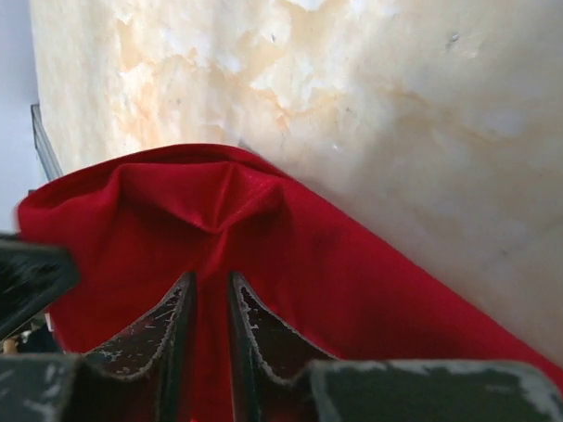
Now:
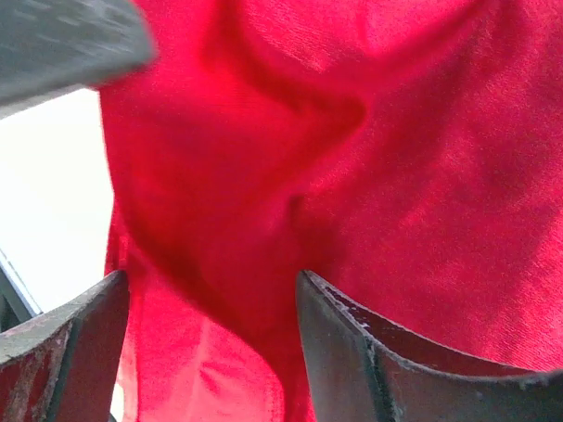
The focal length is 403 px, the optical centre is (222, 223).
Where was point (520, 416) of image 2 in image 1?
on the gripper
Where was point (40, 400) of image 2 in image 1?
on the gripper
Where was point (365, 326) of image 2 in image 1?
on the gripper
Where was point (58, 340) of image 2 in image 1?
on the gripper
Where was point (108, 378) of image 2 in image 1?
on the gripper
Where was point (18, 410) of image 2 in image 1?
on the gripper
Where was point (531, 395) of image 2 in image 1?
on the gripper
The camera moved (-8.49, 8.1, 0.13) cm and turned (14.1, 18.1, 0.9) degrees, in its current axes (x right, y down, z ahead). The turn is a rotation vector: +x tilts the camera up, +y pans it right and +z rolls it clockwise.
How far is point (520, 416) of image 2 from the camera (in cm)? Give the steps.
Match in image 1: it moves with the camera, so can't triangulate
Depth: about 4.5 cm
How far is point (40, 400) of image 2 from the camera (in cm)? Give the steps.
Match in image 1: it moves with the camera, so can't triangulate
Depth: about 7.5 cm
